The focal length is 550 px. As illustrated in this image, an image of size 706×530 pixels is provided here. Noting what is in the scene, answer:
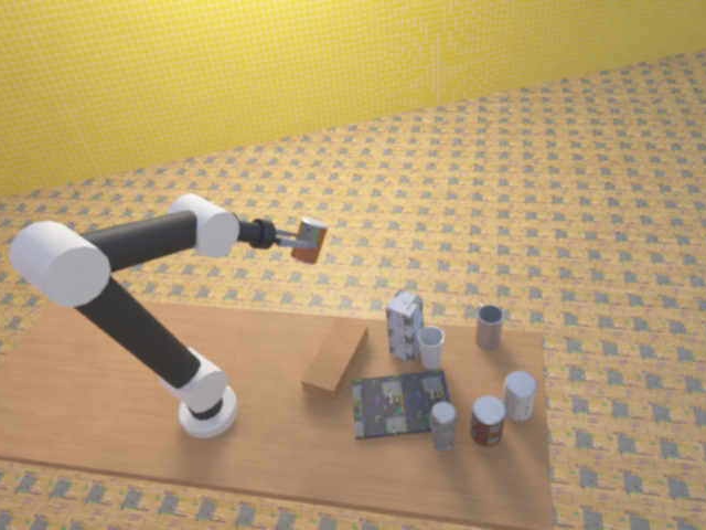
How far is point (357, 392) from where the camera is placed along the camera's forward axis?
141.2cm

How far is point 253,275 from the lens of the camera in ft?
9.596

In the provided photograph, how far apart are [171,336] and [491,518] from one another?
0.783 metres

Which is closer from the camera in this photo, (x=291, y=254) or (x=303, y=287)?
(x=291, y=254)

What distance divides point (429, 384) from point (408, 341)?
12.1 cm

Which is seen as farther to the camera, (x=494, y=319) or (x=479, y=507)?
(x=494, y=319)

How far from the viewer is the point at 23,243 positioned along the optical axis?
930 millimetres

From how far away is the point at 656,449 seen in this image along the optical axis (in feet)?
6.574

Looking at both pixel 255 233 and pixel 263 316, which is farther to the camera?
pixel 263 316

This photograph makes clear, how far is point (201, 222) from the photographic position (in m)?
1.178

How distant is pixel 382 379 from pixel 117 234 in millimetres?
740

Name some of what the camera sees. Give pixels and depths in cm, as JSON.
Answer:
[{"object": "can", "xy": [309, 235], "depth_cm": 142.9}, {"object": "book", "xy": [397, 403], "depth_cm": 137.6}]

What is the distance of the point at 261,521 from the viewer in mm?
1982

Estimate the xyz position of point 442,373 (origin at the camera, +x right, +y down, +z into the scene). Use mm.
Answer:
(234, 282, 1425)

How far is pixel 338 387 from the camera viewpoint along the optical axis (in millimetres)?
1409

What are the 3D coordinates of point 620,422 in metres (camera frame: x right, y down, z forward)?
(1.036, 0.609, 2.099)

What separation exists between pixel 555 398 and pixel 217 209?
1.633 m

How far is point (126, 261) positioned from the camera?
103.2cm
